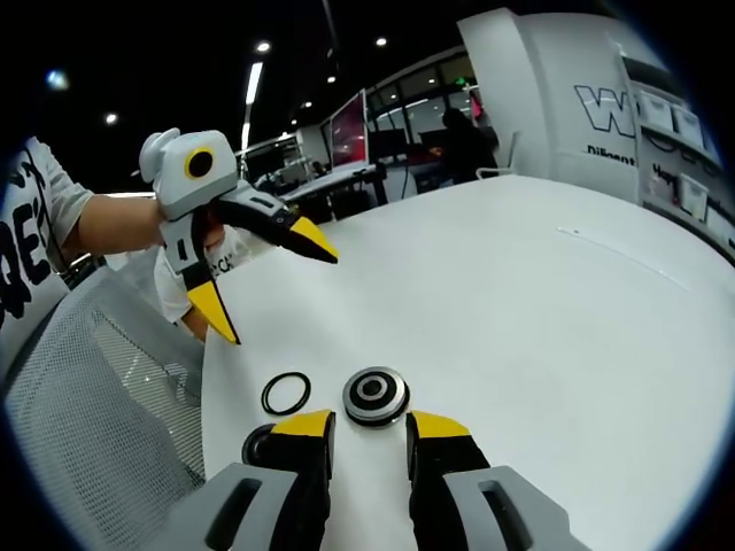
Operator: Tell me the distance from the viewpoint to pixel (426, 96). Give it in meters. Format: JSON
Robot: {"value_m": 2.674}
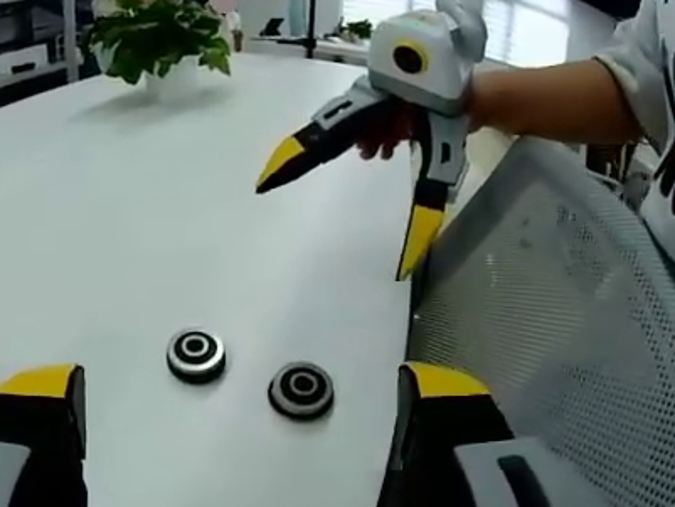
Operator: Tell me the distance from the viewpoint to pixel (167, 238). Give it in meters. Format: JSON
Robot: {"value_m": 0.353}
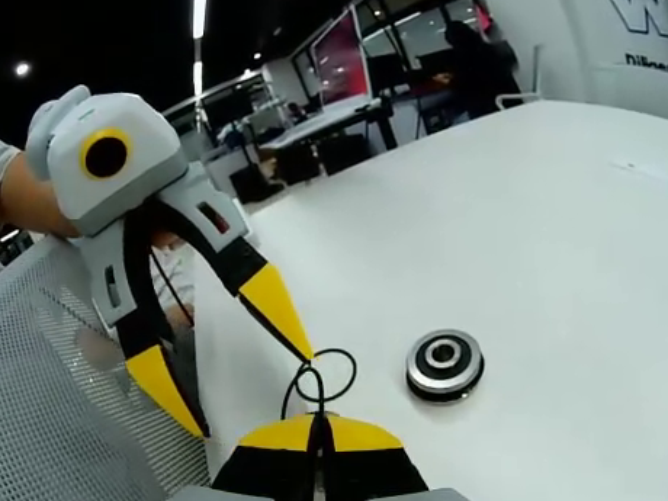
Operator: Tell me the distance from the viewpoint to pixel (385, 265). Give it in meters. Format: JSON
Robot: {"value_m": 0.277}
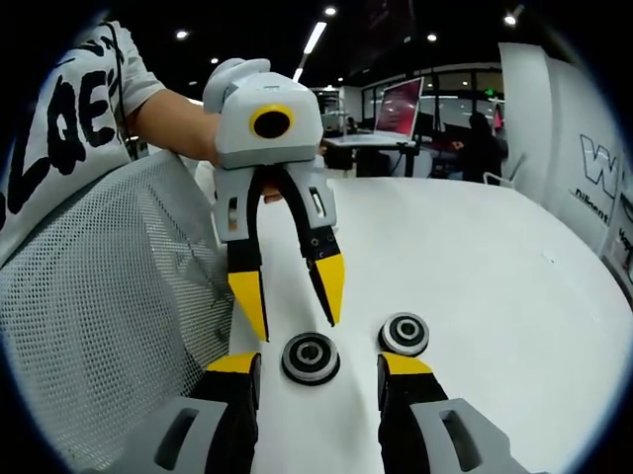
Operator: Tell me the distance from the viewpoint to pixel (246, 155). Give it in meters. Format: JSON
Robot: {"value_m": 0.122}
